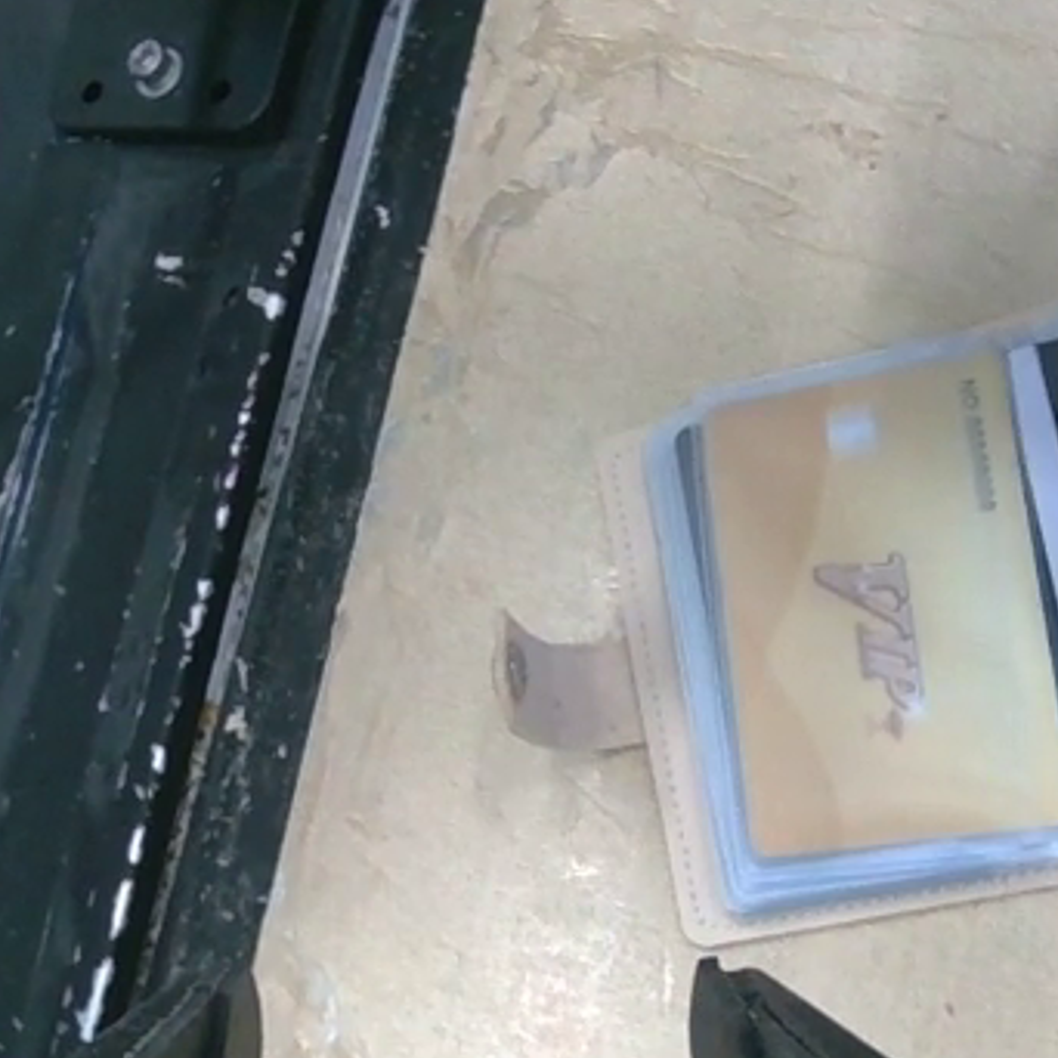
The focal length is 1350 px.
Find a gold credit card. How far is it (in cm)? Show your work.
Position in the image: (880, 614)
Edge pixels: (852, 381), (915, 838)
Size in pixels = √((915 - 852)² + (838 - 381)²) = 461 px
Real size ≈ 8.6 cm
Depth = focal length · real size / size in pixels = 1350 · 8.6 / 461 = 25.2 cm
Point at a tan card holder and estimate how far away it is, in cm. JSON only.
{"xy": [561, 685], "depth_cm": 27.2}
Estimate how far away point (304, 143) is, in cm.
32.2
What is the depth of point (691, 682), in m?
0.25
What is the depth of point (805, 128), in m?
0.27
